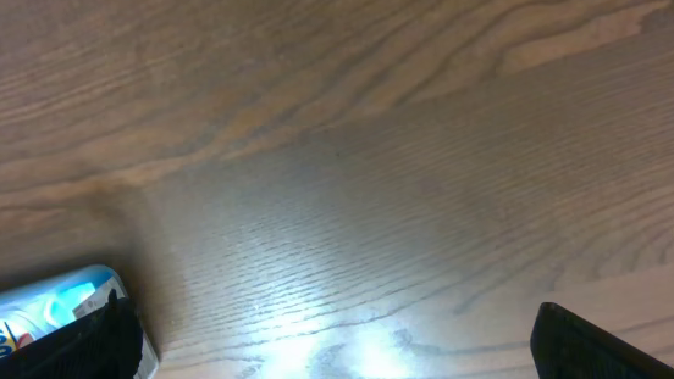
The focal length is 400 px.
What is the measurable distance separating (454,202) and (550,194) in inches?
2.86

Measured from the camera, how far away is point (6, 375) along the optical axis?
60 millimetres

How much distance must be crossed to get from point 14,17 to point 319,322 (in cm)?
33.7

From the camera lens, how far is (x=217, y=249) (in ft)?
1.079

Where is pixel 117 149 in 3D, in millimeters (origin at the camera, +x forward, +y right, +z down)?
(314, -175, -32)

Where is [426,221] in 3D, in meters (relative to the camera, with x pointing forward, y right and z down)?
(0.314, 0.071, 0.025)

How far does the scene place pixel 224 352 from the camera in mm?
351

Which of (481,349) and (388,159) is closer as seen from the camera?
(388,159)

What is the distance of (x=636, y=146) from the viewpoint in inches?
11.52

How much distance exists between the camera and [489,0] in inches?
10.87

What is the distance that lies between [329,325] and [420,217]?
12.2cm

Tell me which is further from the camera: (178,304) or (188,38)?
(178,304)

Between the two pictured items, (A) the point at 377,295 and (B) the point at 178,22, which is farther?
(A) the point at 377,295

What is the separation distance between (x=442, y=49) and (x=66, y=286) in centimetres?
34.1

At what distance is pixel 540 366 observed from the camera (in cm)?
9.3

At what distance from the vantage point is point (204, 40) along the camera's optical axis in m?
0.292

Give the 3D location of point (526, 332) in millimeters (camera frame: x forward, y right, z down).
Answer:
(331, 159, 120)

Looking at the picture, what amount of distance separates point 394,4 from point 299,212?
0.171 meters

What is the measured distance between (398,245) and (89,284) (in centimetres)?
24.7

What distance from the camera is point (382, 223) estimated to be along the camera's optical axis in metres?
0.316

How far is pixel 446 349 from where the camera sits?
1.110ft
